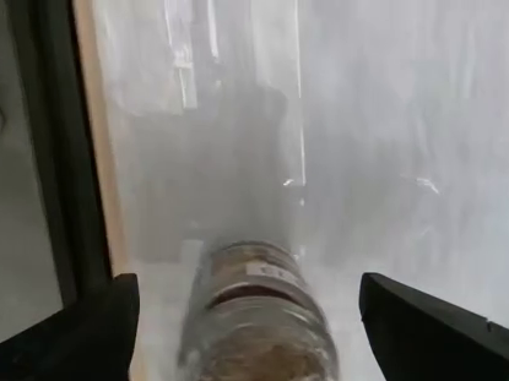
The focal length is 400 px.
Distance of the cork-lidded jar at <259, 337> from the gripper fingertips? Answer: I estimate 2.0 cm.
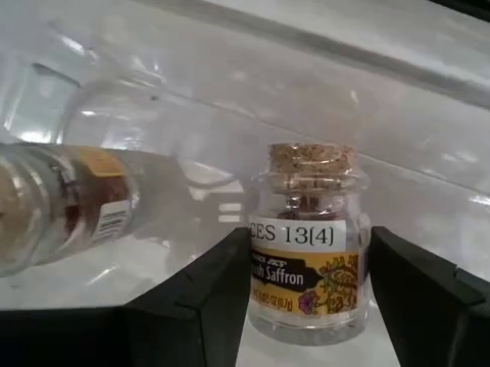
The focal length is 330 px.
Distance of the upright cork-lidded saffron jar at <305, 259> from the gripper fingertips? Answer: I estimate 1.8 cm.
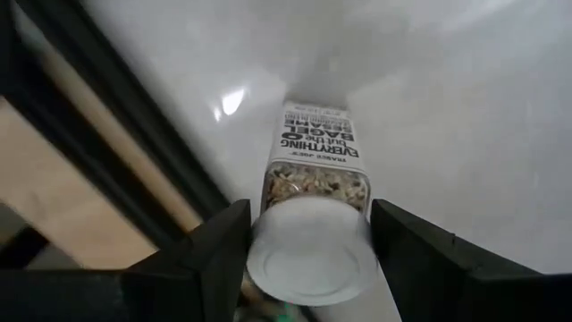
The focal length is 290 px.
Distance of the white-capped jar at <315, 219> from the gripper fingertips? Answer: I estimate 2.1 cm.
